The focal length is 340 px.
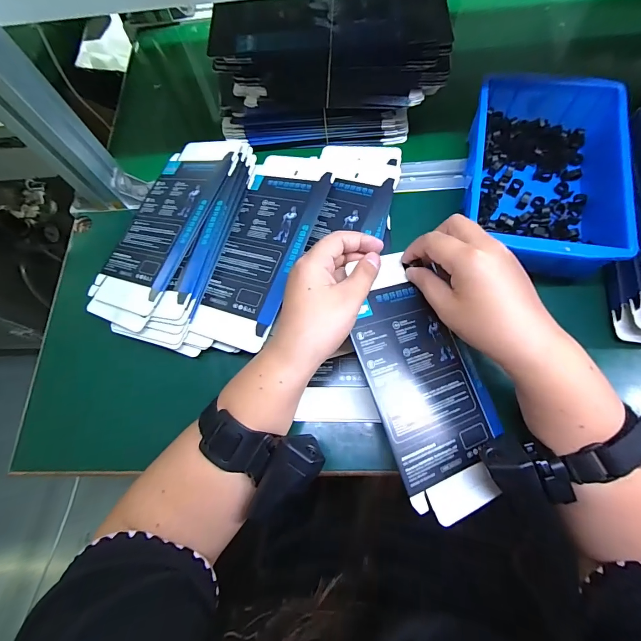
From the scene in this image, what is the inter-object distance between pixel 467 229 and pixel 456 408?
14.8cm

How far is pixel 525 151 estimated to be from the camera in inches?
14.97

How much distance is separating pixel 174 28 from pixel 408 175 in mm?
482

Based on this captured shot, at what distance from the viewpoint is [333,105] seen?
381 mm

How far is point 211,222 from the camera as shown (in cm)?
36.4

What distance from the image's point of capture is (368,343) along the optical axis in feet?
0.938

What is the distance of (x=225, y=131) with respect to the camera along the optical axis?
42.8cm

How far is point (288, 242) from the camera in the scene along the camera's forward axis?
34.6 centimetres

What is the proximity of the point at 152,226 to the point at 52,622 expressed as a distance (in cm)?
34.4

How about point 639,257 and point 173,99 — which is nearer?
point 639,257

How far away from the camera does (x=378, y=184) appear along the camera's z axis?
372 millimetres

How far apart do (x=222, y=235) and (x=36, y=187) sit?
85.6 centimetres

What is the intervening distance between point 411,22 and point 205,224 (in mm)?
280

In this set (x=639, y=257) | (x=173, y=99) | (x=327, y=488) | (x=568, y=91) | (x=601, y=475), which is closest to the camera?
(x=601, y=475)

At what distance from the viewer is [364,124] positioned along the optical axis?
0.405 metres

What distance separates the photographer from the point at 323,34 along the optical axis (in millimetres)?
332

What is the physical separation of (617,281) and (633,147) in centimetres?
12.7

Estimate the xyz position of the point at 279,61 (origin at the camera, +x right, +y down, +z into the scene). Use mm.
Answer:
(-41, -258, 342)

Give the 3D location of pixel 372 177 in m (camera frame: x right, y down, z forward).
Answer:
(0.057, -0.157, 0.377)

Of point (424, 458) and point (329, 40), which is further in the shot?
point (329, 40)

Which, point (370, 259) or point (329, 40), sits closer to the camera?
point (370, 259)

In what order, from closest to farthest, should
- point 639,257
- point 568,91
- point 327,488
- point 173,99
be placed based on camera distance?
point 639,257
point 568,91
point 327,488
point 173,99

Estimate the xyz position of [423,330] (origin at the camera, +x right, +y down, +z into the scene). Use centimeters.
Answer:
(9.2, 0.9, 30.5)
